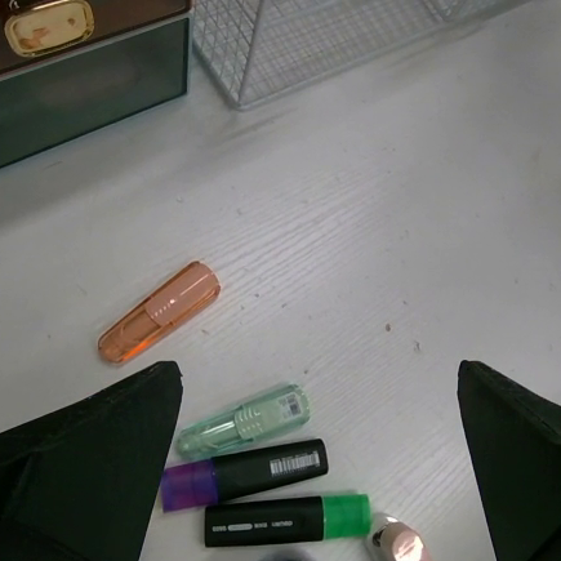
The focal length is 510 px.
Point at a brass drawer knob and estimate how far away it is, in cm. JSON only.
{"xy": [43, 29], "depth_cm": 22.2}
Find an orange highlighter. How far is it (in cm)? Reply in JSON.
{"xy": [192, 289], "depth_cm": 32.6}
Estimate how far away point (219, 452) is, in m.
0.315
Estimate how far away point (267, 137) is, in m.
0.377
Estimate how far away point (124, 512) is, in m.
0.111
